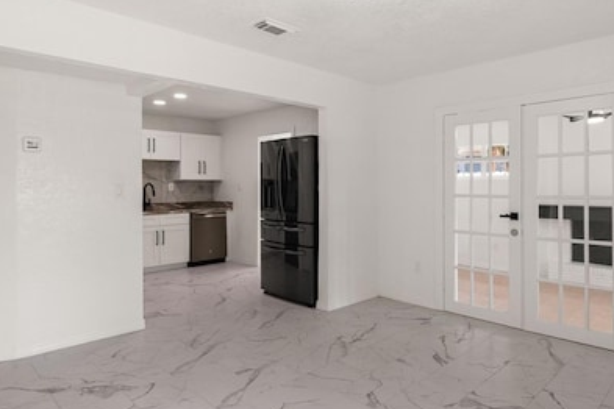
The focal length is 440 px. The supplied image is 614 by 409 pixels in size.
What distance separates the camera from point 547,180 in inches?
143

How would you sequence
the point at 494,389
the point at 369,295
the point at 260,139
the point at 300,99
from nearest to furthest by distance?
1. the point at 494,389
2. the point at 300,99
3. the point at 369,295
4. the point at 260,139

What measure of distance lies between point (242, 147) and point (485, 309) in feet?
15.4

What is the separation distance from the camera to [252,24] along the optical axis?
10.3 feet

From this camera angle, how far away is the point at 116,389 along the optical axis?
301 cm

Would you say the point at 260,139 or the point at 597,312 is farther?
the point at 260,139

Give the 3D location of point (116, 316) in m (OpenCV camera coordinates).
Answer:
(-1.68, 0.99, 4.14)

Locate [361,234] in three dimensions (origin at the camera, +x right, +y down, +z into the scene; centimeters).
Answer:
(64, 34, 498)

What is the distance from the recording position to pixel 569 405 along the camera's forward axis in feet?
8.34

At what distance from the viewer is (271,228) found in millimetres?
5274

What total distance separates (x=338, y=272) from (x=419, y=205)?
3.72ft

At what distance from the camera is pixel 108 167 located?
13.3ft

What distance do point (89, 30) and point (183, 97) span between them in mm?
2857

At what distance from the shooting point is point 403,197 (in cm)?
482

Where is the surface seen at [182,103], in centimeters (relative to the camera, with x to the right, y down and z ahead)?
(-171, -141, 626)

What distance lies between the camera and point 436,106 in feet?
14.6

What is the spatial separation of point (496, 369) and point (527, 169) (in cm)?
175

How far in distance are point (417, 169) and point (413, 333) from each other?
1733 millimetres

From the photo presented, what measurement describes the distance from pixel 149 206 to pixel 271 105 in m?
2.57

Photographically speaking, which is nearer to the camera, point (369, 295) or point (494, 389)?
point (494, 389)

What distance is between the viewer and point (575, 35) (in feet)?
10.5

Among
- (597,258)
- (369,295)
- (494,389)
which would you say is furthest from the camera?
(369,295)

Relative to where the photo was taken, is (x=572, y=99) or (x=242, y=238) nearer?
(x=572, y=99)
